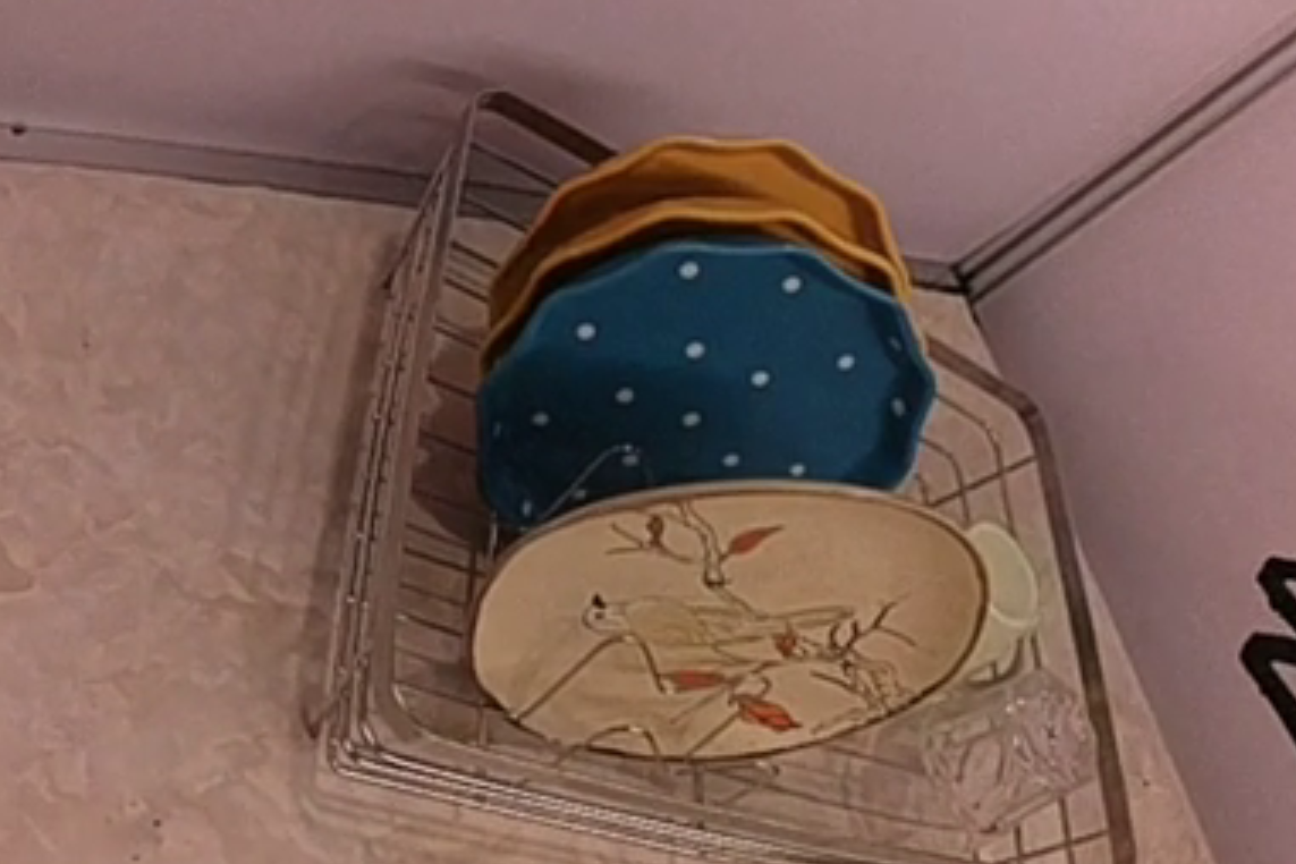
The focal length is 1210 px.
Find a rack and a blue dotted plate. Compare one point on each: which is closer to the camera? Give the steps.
Rack: at (841, 814), depth ≈ 57.9 cm
Blue dotted plate: at (699, 358), depth ≈ 49.3 cm
Comparison: 49.3 < 57.9
Answer: blue dotted plate
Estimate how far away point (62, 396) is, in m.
0.419
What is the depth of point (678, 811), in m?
0.526
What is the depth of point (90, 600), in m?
0.390
